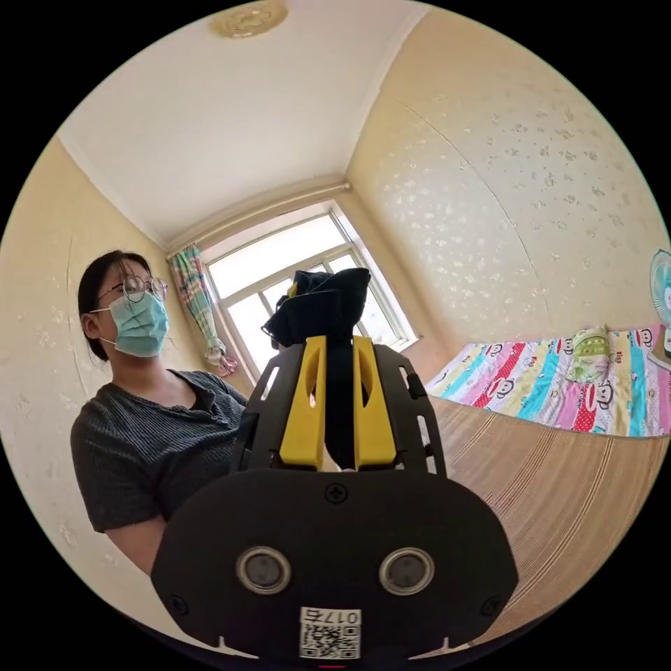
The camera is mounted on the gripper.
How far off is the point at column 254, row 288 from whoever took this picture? approximately 210.8 centimetres
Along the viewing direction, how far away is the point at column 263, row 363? approximately 205.8 centimetres
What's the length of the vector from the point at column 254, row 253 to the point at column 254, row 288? approximately 49.1 centimetres
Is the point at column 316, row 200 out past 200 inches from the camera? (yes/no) no
